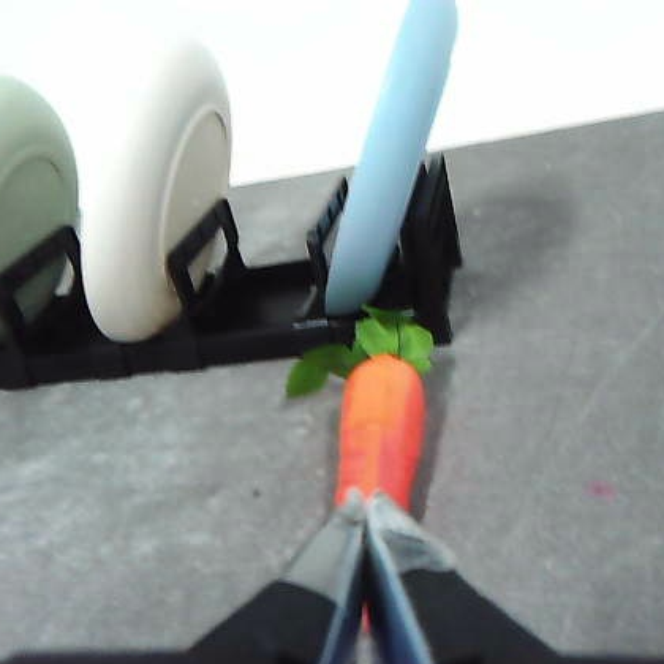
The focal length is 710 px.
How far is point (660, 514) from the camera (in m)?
0.28
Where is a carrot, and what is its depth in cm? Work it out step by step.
Location: (383, 394)
Endpoints: (340, 428), (422, 434)
Size in pixels = √((422 − 340)² + (434 − 428)²) = 82 px
True size ≈ 3.8 cm
Depth = focal length × true size ÷ size in pixels = 710 × 3.8 ÷ 82 = 32.9 cm
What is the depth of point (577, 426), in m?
0.33
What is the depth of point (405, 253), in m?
0.41
